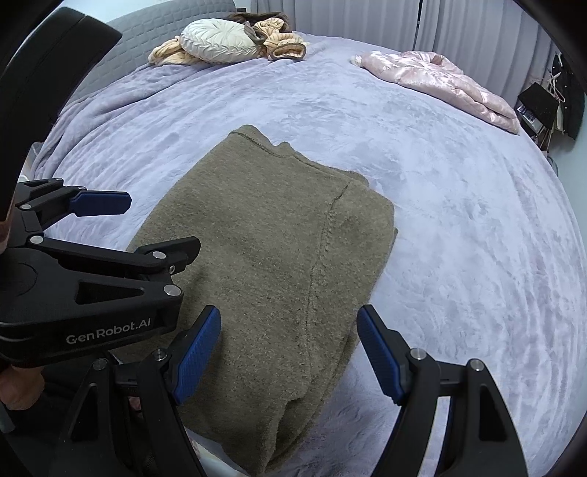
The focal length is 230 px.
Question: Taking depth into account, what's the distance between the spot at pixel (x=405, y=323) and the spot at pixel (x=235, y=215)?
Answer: Roughly 6.8 inches

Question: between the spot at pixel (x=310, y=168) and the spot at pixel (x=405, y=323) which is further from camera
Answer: The spot at pixel (x=310, y=168)

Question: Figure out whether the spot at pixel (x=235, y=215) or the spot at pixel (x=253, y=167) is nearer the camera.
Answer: The spot at pixel (x=235, y=215)

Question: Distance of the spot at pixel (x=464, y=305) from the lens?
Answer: Roughly 6.7 inches

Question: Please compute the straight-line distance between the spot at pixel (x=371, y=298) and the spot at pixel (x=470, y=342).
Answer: Roughly 4.6 inches

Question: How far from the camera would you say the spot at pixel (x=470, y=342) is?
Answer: Roughly 5.8 inches

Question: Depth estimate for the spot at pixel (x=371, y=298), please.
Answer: Roughly 7.3 inches

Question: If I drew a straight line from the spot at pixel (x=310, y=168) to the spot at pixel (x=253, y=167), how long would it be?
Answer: Roughly 2.2 inches

